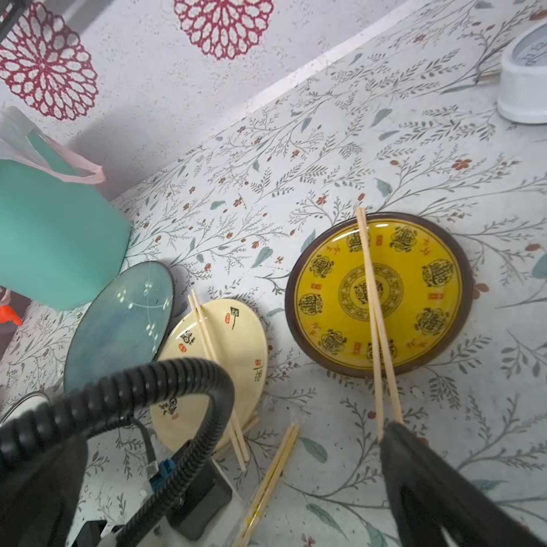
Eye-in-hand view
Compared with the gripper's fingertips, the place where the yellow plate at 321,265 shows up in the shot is higher.
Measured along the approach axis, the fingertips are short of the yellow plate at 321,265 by 22 centimeters.
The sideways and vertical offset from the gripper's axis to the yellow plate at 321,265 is 9 centimeters right and 5 centimeters down.
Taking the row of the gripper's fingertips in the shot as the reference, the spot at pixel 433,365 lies above it.
